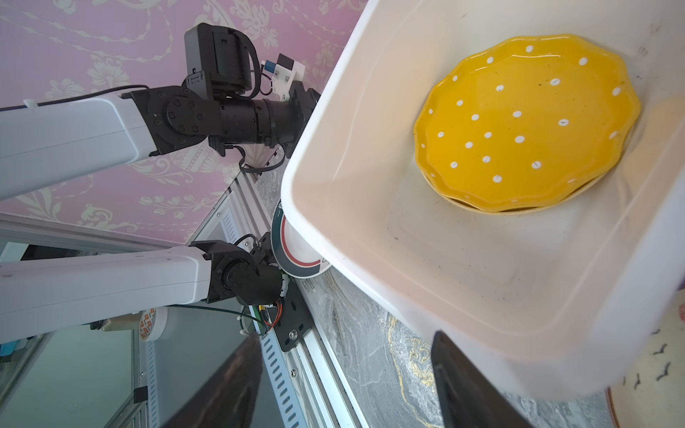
- What's the horizontal offset of the yellow plate at (524, 122) from the tool tip in this view?
- right 200 millimeters
- What is the projected distance from the fingertips to the yellow plate at (524, 122) along the approach direction?
- 211 millimeters
